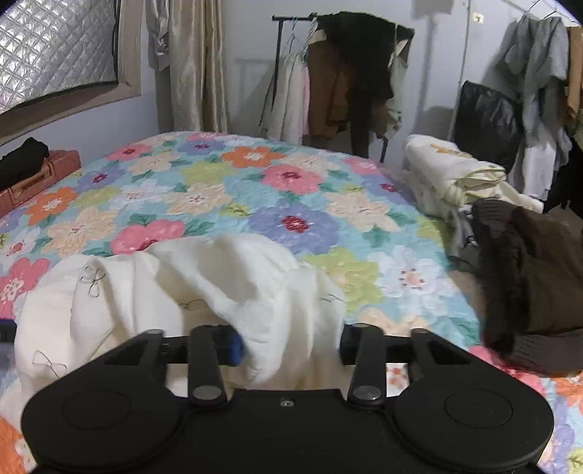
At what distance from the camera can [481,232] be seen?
15.77 inches

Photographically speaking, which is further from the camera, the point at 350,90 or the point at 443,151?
the point at 350,90

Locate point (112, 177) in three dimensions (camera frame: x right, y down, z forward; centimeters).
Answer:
(-47.4, -20.5, 61.2)

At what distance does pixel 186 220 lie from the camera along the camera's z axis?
465 mm

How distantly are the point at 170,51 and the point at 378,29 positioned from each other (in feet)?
3.062

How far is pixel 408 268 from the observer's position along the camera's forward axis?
0.397 m

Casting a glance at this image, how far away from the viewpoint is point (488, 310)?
318 mm

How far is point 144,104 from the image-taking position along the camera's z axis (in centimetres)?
114.9

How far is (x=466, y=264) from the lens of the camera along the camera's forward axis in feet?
1.332

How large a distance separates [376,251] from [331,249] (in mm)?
76

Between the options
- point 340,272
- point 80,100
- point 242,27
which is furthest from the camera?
point 242,27

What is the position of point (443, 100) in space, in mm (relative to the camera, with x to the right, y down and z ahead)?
(802, -780, 1062)

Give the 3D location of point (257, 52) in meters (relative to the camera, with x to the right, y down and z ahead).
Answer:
(-0.160, -1.088, 1.184)

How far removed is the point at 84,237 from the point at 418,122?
4.733 feet

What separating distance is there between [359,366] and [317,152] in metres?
0.833

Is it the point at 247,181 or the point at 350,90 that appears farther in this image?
the point at 350,90

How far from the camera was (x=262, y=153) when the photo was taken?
30.85 inches

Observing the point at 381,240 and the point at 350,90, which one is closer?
the point at 381,240

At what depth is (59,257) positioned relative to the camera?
36.1 cm

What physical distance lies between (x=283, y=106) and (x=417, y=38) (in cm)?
81.8

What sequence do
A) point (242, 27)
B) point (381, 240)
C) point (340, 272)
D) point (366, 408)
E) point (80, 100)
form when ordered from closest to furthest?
point (366, 408)
point (340, 272)
point (381, 240)
point (80, 100)
point (242, 27)

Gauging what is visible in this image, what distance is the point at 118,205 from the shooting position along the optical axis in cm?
50.0

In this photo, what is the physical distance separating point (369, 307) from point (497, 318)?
0.198 m
